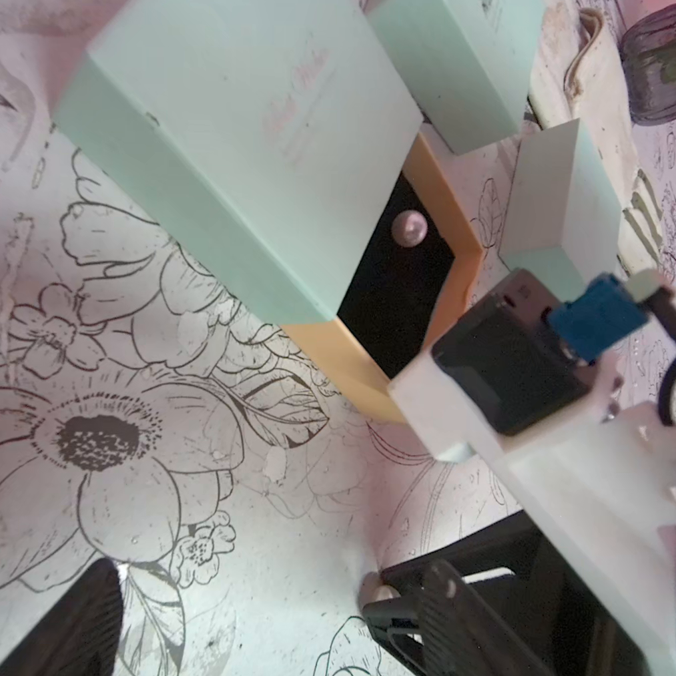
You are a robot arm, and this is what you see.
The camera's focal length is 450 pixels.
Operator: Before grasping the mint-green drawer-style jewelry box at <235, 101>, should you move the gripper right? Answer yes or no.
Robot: no
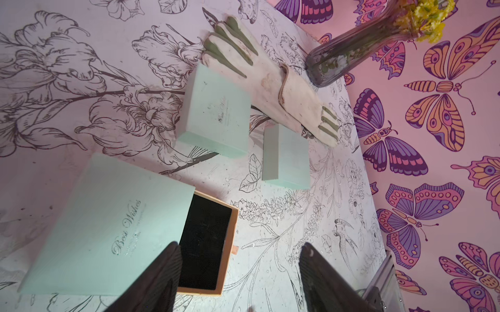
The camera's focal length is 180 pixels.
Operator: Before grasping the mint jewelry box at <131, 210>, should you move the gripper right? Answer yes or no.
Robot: no
